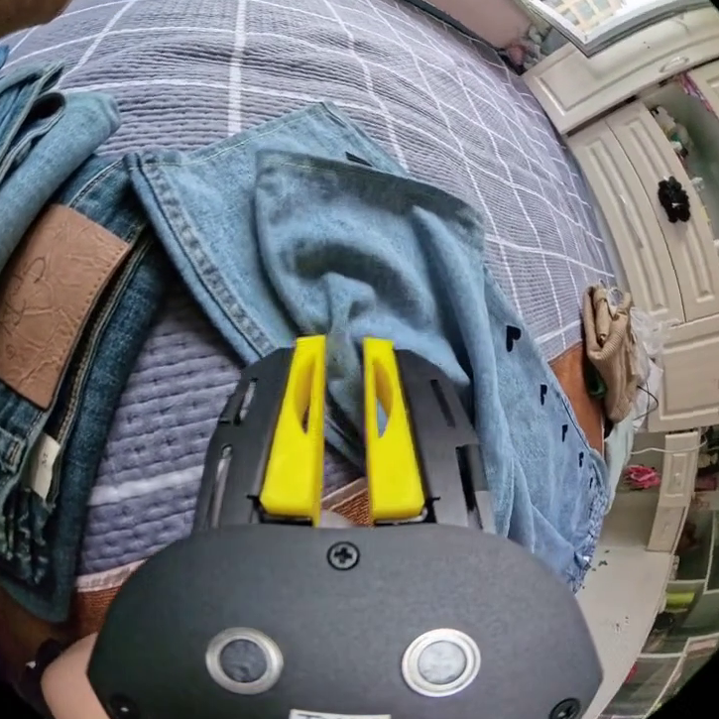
> What's nearer the camera in this picture, the spot at pixel 490,123 or the spot at pixel 524,147?
the spot at pixel 490,123
> How far off is the spot at pixel 528,212 from whoever took this picture (mm)? No need to be exact.
around 1059 mm
> how much further is the spot at pixel 513,264 than the spot at pixel 292,293 from the cam
[mm] No need to be exact.
around 468 mm
